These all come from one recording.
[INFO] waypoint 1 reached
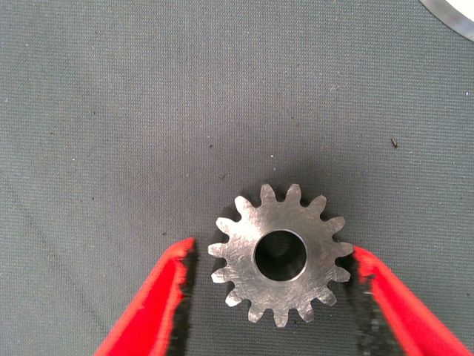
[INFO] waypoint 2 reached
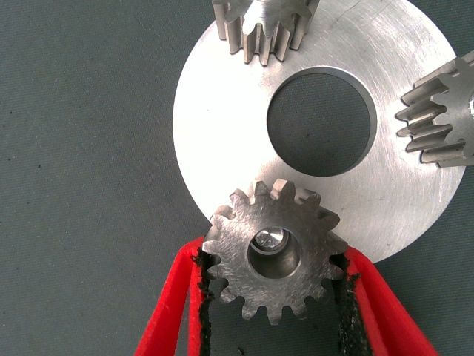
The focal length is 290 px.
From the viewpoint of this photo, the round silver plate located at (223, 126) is 13.0 centimeters away.
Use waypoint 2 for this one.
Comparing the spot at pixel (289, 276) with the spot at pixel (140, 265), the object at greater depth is the spot at pixel (140, 265).
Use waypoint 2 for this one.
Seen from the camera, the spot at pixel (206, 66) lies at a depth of 13.0 centimeters.
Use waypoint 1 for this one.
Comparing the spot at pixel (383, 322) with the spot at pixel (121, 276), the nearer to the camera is the spot at pixel (383, 322).
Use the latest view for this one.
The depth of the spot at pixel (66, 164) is 13.6 centimeters.
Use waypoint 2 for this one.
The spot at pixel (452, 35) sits 13.4 centimeters from the camera.
